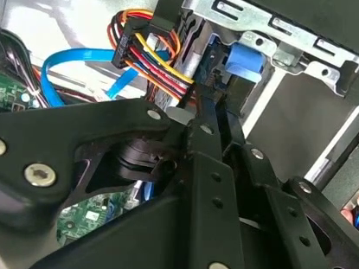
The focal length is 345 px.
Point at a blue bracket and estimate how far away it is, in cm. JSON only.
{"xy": [245, 62], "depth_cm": 15.5}
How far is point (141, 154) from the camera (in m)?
0.11
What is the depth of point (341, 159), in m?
0.17
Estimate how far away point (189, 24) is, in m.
0.21
